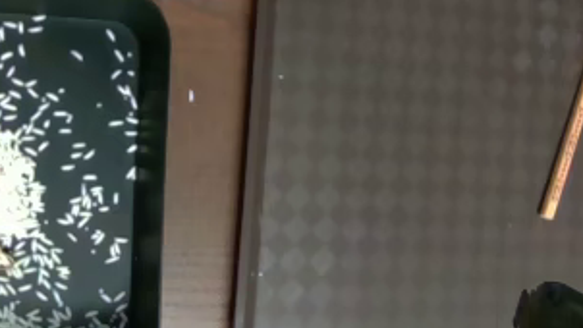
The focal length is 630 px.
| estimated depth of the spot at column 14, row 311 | 30.5 centimeters |
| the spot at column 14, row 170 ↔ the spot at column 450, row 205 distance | 24.8 centimeters |
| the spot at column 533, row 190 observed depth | 40.8 centimeters |
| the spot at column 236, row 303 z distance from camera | 34.5 centimeters |
